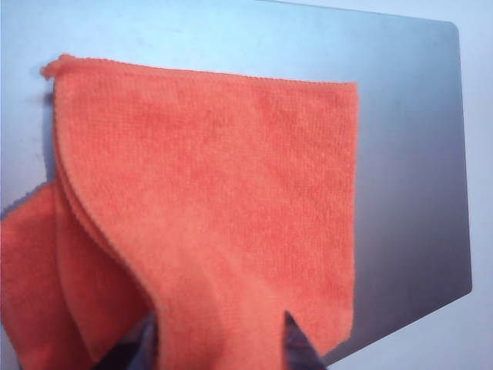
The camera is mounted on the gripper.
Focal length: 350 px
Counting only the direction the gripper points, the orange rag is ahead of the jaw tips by 7.8 centimetres.
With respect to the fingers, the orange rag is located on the left.
